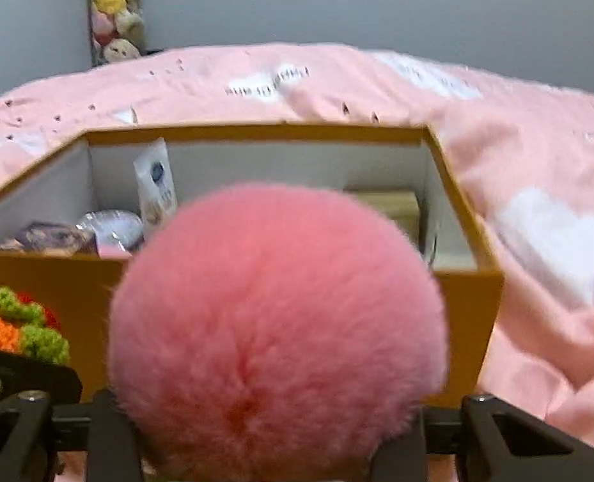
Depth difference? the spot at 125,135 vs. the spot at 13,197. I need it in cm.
approximately 9.2 cm
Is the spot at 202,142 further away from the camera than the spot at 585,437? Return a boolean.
true
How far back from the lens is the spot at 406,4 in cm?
approximately 194.2 cm
